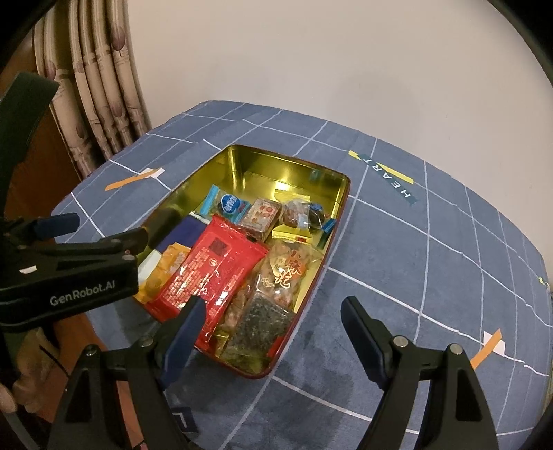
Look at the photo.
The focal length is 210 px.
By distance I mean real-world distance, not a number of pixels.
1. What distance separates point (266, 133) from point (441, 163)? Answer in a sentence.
That's roughly 41.1 centimeters.
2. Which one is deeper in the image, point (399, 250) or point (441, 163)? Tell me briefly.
Point (441, 163), I'd say.
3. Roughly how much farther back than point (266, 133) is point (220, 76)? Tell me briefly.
8.5 centimeters more distance.
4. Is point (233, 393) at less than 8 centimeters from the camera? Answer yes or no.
No
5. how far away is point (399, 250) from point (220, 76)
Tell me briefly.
Around 65.2 centimeters, point to point.
